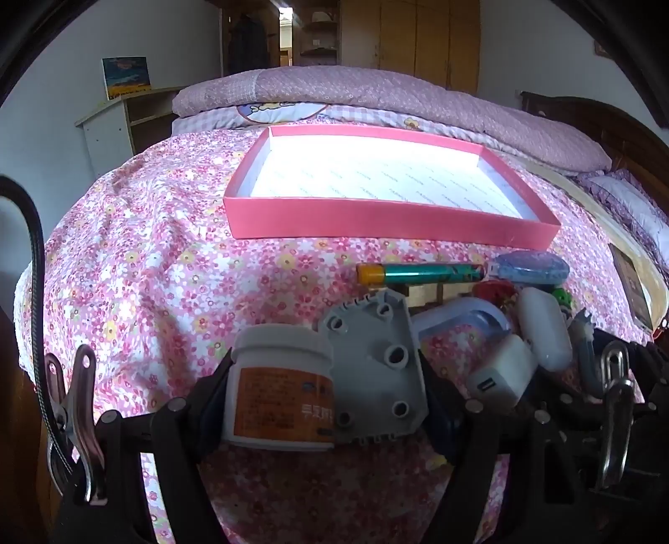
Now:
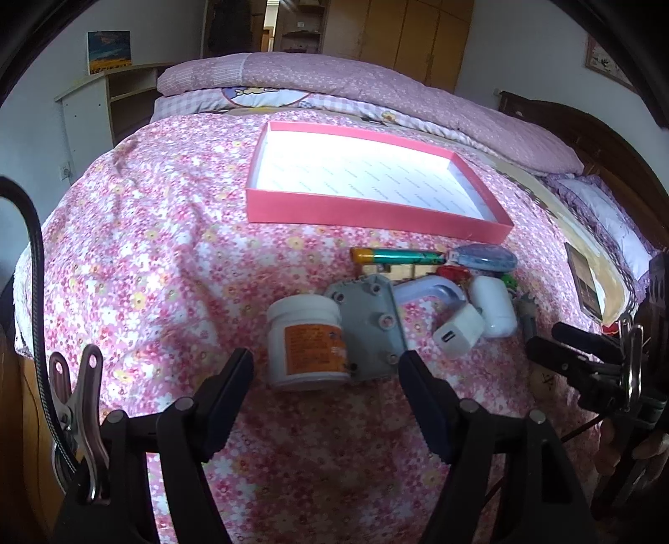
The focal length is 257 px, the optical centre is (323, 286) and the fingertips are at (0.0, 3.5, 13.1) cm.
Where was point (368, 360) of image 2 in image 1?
[367, 411]
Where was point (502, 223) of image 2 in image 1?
[548, 222]
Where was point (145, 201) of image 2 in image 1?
[134, 220]
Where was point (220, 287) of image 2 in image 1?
[191, 319]
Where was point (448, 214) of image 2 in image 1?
[483, 213]
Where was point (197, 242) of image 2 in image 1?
[170, 264]
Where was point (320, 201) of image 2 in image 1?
[319, 207]
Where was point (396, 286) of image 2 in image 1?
[417, 313]
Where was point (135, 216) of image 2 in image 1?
[120, 236]
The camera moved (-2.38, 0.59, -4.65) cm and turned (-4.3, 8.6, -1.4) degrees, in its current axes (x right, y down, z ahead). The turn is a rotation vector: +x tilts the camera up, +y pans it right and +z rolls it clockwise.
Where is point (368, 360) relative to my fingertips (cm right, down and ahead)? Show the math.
In image 1: (367, 411)
Lens distortion: small
Corrected for the turn = (367, 411) rotated by (4.3, -8.6, 1.4) degrees = (325, 387)
Shift in x = 325 - 368 = -43 px
Pixels from centre = 325 - 323 = 2 px
Depth = (focal length * move right - pixels from centre * move ahead) / shift = (257 * (-2.38) - 2 * (-4.65)) / (-43) = (-611.66 - (-9.3)) / (-43) = -602.36 / (-43) = 14.0 cm
Right of the camera ≈ 2.6 cm
Down from the camera ≈ 4.2 cm
From the fingertips = (right, down, depth) - fingertips = (2.6, 4.2, 14.0) - (0.0, 3.5, 13.1) = (2.6, 0.7, 0.9) cm
Between the fingers? maybe
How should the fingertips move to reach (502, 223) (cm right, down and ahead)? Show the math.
In image 1: (548, 222)
Lens distortion: too large to triangulate
Depth by eye ≈ 24.0 cm
Right of the camera ≈ 21.0 cm
Down from the camera ≈ -7.3 cm
From the fingertips = (right, down, depth) - fingertips = (21.0, -7.3, 24.0) - (0.0, 3.5, 13.1) = (21.0, -10.8, 10.9) cm
Between the fingers? no
